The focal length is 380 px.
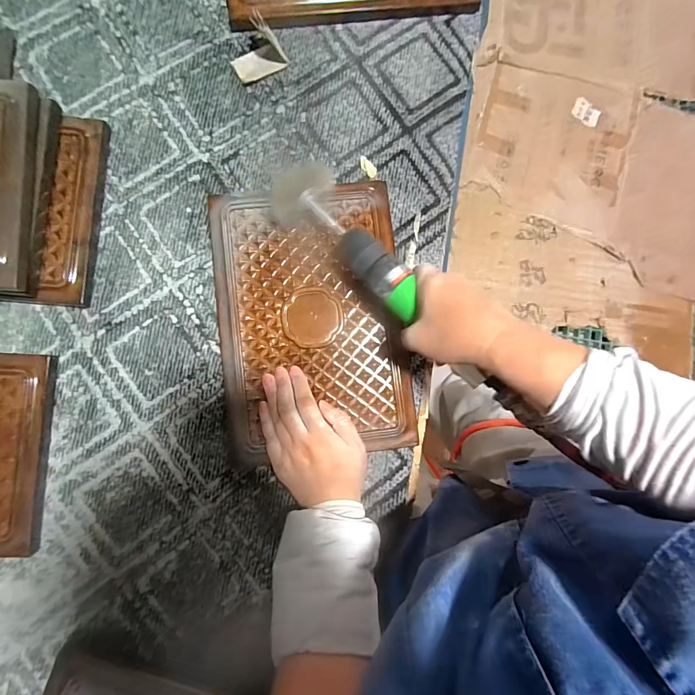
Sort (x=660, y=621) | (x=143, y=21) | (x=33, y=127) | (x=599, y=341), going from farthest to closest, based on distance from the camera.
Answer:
(x=599, y=341)
(x=143, y=21)
(x=33, y=127)
(x=660, y=621)

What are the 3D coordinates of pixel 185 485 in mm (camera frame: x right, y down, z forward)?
(-184, 157, 438)

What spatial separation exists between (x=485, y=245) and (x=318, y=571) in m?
1.272

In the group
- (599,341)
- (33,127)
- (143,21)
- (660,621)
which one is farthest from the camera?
(599,341)

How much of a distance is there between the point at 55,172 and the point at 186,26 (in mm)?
242

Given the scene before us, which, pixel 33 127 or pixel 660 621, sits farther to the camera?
pixel 33 127

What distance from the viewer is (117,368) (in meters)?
0.440

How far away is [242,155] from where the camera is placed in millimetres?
468

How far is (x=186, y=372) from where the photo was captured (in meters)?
0.445

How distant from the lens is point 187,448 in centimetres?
44.0

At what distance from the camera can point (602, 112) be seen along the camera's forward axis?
1.470m

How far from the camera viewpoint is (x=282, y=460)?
0.405 m

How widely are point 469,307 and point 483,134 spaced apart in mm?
1371

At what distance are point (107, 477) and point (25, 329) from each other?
193 mm

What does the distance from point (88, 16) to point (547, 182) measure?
148.5 centimetres

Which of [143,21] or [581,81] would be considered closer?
[143,21]

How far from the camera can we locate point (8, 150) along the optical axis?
382 mm

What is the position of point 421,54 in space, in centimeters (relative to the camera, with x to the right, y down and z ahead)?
(9.5, -37.8, 49.1)

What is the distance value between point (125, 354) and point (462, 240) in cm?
119.7

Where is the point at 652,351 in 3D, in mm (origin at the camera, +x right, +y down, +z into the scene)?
(1146, 17, 1432)

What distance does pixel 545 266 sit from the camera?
4.599 feet

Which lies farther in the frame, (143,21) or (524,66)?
(524,66)

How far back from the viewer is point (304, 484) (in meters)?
0.402
